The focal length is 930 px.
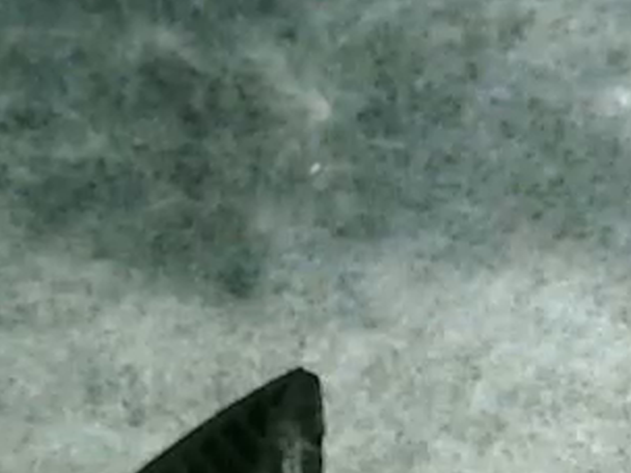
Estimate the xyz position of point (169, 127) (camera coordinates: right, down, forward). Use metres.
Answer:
(-0.019, -0.015, 0.127)

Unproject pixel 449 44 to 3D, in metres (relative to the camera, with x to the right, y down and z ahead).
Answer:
(0.017, -0.025, 0.121)

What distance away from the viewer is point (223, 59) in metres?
0.123

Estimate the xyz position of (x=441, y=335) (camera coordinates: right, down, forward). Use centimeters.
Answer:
(1.8, 1.4, 13.2)

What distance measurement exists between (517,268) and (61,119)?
0.065m

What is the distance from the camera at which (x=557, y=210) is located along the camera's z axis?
125 millimetres

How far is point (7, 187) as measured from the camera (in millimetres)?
131

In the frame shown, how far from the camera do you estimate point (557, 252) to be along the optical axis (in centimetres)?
12.7

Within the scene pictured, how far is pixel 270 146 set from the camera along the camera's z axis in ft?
0.414

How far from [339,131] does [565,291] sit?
0.127ft

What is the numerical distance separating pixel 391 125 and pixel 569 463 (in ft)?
0.188

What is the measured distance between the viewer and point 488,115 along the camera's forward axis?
0.123 m

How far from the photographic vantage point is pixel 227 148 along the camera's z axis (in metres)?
0.127

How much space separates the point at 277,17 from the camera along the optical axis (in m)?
0.122

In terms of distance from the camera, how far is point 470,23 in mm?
120

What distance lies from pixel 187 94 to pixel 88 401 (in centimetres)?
4.8
